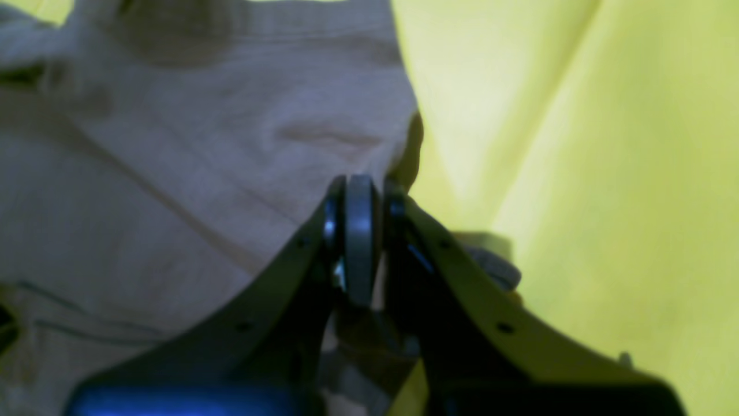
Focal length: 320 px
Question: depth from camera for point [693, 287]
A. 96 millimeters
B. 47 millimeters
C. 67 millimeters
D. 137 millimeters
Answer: D

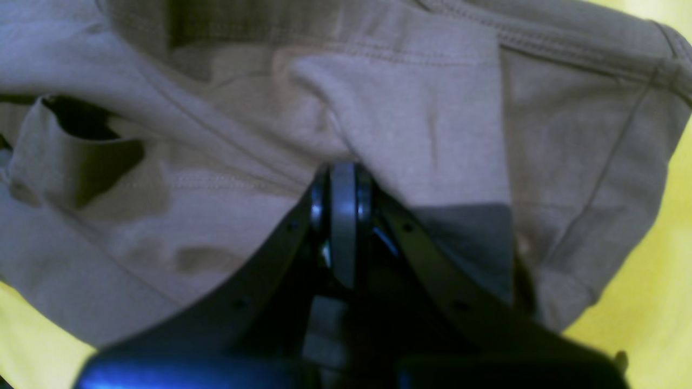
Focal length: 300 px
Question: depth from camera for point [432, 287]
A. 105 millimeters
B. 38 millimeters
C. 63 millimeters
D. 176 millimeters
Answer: C

